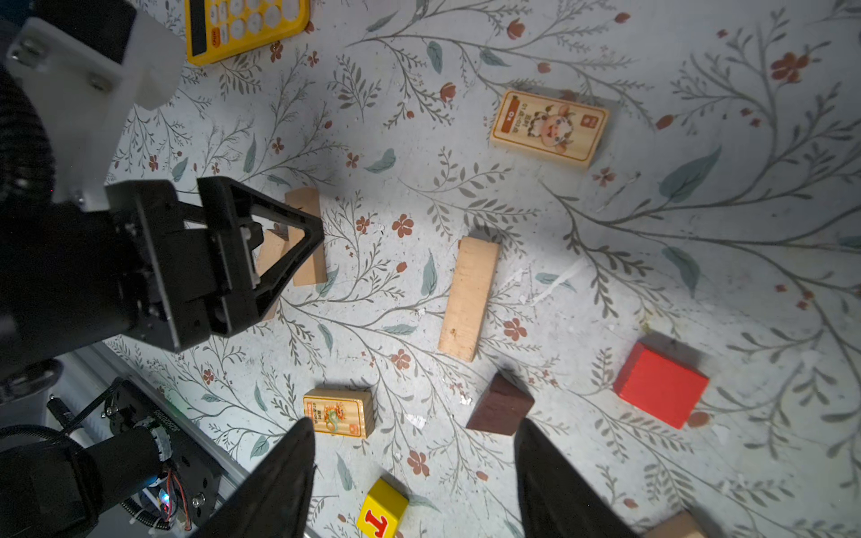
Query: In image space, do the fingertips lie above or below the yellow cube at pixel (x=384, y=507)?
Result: Above.
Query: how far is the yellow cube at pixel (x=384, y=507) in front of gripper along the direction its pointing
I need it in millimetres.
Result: Roughly 61 millimetres.
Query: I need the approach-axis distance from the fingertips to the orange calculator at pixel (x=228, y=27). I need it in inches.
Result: Roughly 10.9 inches.
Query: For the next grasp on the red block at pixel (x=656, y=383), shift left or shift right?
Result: Right.
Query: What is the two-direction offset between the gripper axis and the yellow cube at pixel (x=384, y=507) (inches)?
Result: 0.8 inches left, 6.4 inches down.
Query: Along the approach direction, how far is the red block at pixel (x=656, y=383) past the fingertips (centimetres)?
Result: Roughly 5.1 centimetres.
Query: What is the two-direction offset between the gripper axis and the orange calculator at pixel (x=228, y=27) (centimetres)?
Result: 16.6 centimetres left, 14.4 centimetres up.
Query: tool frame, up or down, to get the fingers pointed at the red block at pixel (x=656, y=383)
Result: Down.
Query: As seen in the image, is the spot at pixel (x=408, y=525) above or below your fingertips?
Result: Below.
